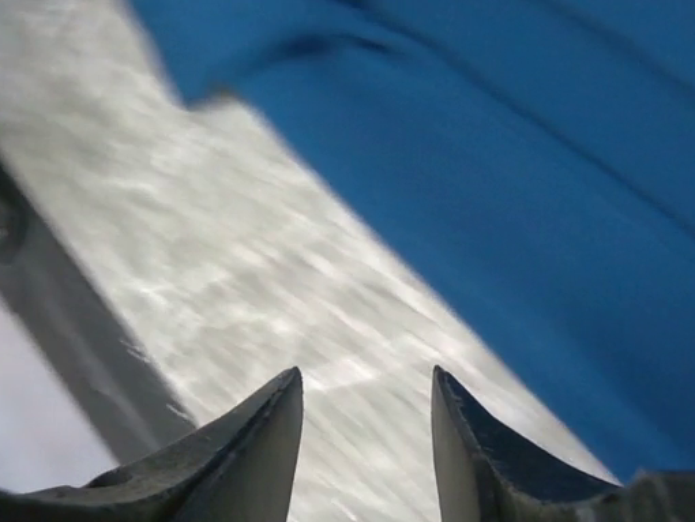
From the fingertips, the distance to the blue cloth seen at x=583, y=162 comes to 12.3cm.
